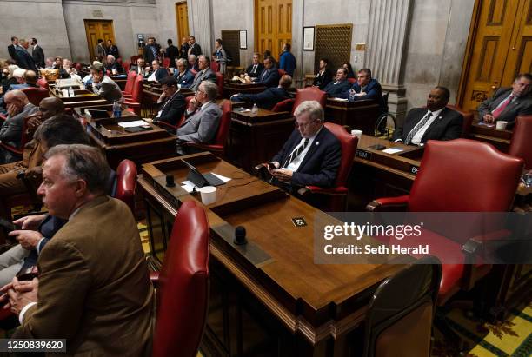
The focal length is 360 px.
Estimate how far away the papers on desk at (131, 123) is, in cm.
402.7
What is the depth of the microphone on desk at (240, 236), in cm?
158.7
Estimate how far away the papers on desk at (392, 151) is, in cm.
299.2
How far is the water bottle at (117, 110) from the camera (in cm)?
434.4
